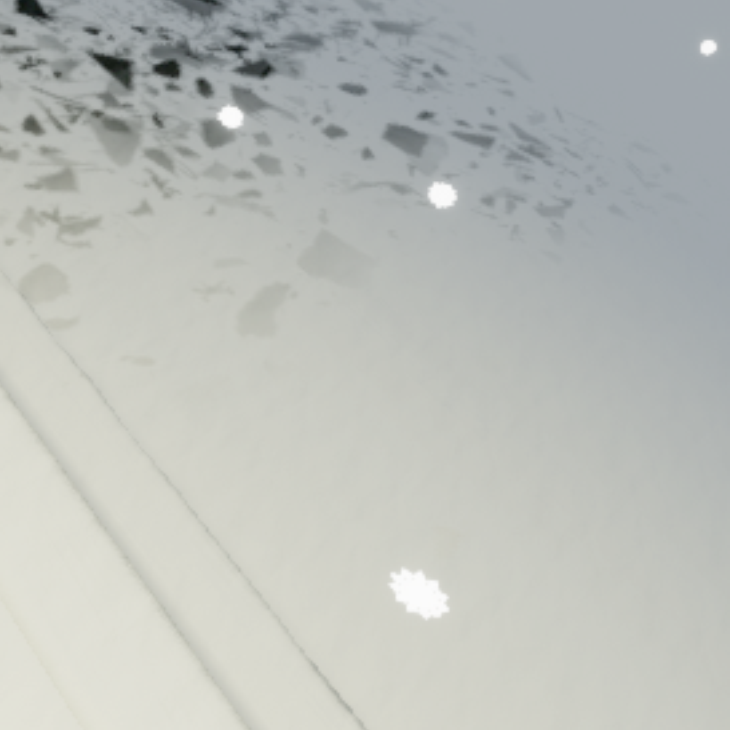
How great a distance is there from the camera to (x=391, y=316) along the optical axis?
461 centimetres

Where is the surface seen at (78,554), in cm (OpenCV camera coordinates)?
(-93, 61, 288)

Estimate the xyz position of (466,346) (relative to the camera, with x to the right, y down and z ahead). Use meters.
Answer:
(0.56, -0.11, 4.60)

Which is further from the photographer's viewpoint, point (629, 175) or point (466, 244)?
point (629, 175)

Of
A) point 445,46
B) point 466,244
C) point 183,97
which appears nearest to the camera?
point 466,244

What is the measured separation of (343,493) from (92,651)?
131cm

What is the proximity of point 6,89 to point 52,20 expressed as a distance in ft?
3.41

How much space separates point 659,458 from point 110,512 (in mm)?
2703

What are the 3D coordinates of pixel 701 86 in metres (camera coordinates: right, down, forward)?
(3.44, -2.84, 8.42)

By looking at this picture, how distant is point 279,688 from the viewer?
2.97m

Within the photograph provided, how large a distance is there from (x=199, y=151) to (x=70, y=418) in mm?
2315

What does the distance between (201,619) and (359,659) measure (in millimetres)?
600

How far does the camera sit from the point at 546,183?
6.12 m

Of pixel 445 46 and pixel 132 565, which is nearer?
pixel 132 565

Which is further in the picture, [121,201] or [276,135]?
[276,135]

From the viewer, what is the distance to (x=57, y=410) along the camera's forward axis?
139 inches

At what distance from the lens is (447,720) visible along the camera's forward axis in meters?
3.13

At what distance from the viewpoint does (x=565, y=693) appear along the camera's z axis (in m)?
3.32

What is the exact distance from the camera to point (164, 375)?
3910mm

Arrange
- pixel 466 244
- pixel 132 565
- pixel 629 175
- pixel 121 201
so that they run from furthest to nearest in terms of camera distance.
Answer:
pixel 629 175 → pixel 466 244 → pixel 121 201 → pixel 132 565

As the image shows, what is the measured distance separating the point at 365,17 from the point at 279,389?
4.63m

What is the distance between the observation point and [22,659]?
265 cm

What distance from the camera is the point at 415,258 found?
5.03m
